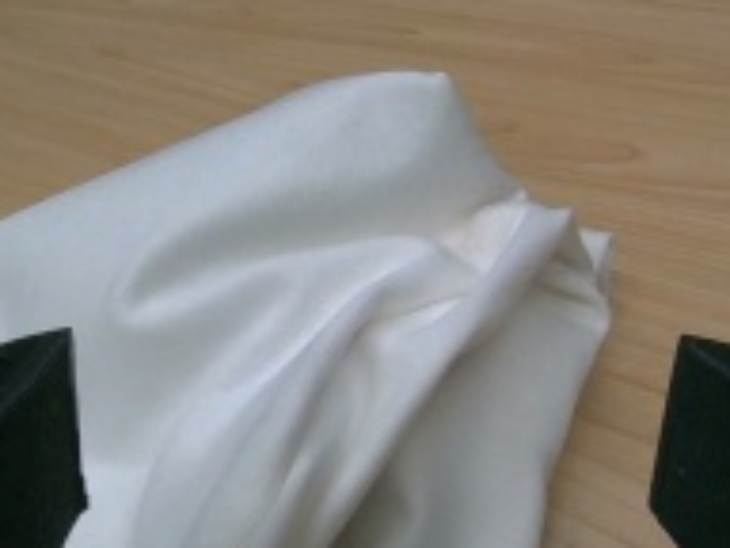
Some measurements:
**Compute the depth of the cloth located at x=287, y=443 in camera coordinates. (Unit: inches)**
5.0 in

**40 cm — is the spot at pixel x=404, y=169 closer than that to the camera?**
yep

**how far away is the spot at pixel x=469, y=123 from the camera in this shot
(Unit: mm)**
179 mm

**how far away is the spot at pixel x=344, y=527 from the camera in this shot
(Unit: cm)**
13.9 cm

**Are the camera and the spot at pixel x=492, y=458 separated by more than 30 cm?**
nope

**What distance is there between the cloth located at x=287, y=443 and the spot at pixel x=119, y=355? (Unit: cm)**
5.0 cm

